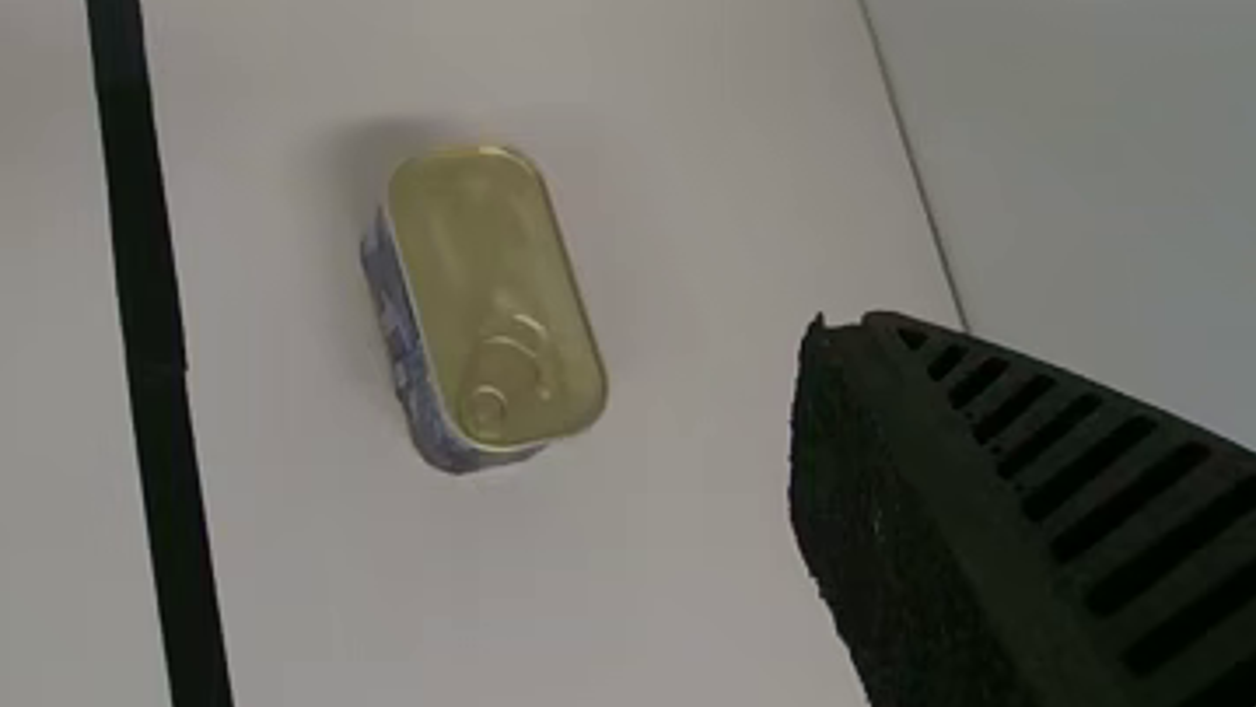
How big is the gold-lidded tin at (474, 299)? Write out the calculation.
Real span ≈ 10.1 cm
Opposite edges: (428, 152), (524, 455)
Span in the image = √((524 − 428)² + (455 − 152)²) = 318 px
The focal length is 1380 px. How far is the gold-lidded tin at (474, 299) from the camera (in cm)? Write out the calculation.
Distance from the camera = focal length × real span ÷ span in the image = 1380 × 10.1 ÷ 318 = 43.8 cm
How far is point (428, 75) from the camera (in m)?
0.51
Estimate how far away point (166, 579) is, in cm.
42.2
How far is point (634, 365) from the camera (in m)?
0.49
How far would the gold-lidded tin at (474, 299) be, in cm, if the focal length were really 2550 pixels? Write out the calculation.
Distance from the camera = focal length × real span ÷ span in the image = 2550 × 10.1 ÷ 318 = 81.0 cm
